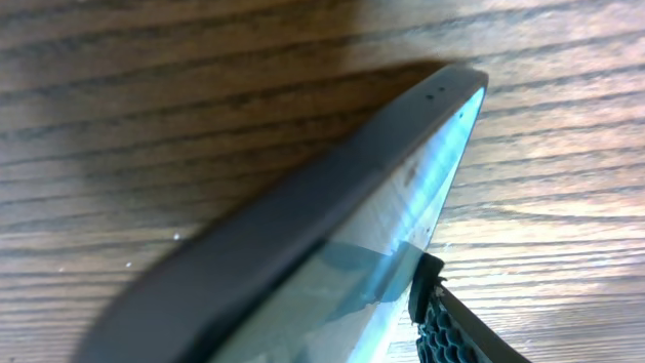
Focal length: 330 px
depth at point (82, 46): 6 cm
closer to viewer point (86, 132) vs point (454, 281): point (86, 132)
point (394, 25) z-depth: 6 cm
point (24, 246) z distance from camera: 9 cm
point (621, 110) depth value: 8 cm
